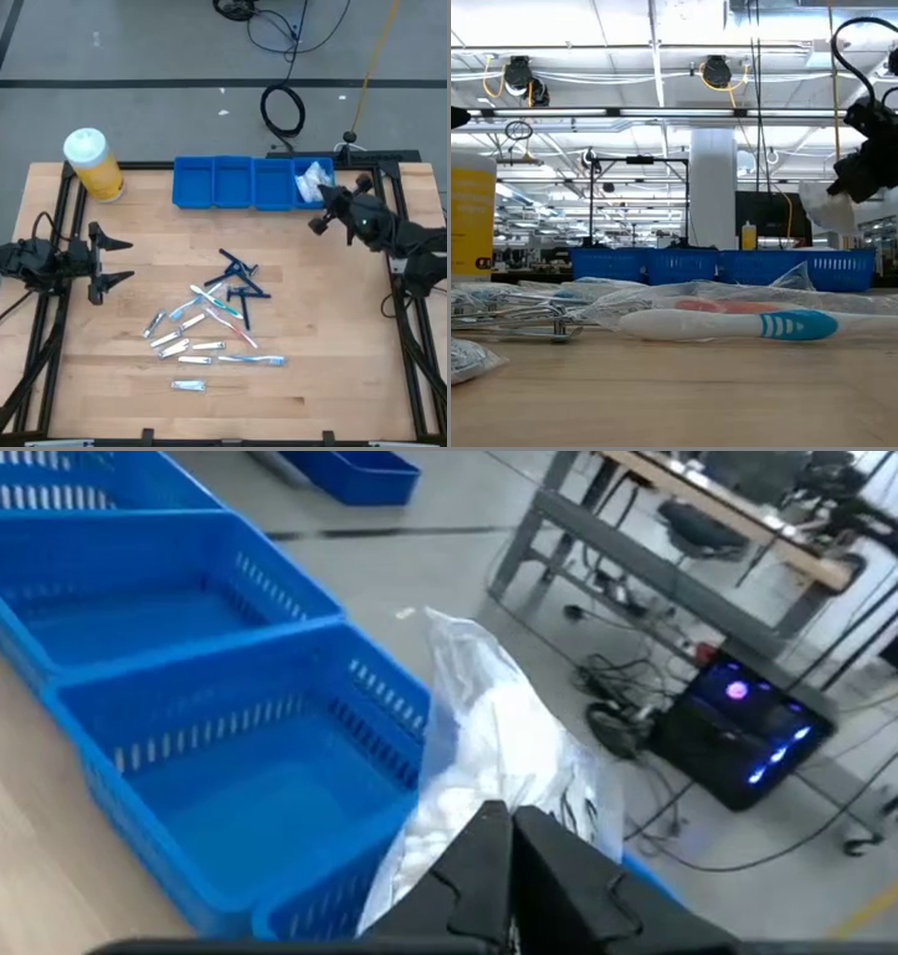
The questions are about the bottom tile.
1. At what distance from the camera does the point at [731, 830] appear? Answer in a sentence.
I'd say 6.7 feet.
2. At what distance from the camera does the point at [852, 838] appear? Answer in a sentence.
I'd say 7.7 feet.
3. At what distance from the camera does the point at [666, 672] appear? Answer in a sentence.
I'd say 8.6 feet.
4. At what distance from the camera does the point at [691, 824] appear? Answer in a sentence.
I'd say 6.5 feet.
